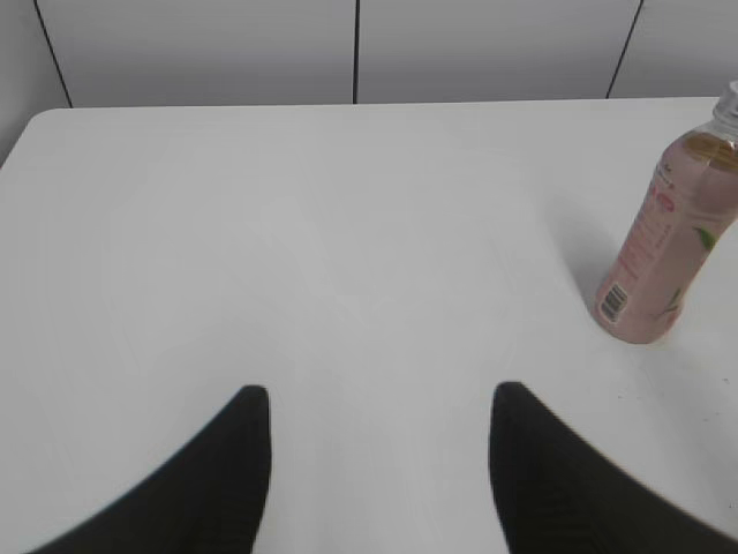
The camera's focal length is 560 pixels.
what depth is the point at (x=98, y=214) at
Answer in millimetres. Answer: Estimated at 509 millimetres.
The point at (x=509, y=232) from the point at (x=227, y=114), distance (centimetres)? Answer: Around 34.8 centimetres.
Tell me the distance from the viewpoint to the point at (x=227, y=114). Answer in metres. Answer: It's about 0.650 metres away.
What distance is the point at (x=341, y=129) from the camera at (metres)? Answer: It's roughly 0.639 metres from the lens.
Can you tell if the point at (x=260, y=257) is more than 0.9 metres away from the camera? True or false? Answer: false
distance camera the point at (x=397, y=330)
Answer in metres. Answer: Looks like 0.432 metres.
